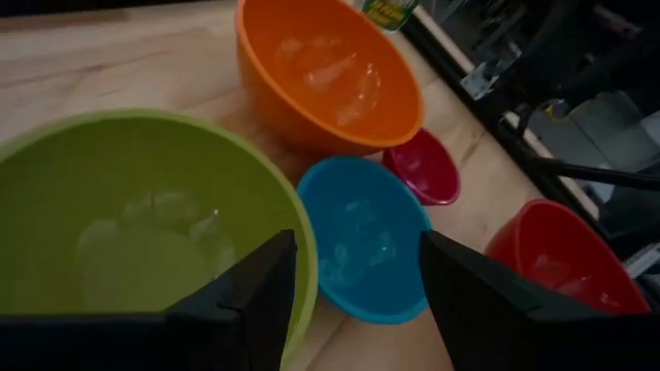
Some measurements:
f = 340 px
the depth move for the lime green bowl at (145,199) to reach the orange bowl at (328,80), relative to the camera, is farther
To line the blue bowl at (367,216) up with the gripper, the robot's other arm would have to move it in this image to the left.
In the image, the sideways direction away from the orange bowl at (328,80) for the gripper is right.
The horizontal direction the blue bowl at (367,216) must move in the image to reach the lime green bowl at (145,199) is left.
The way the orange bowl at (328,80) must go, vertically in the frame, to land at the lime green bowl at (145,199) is down.
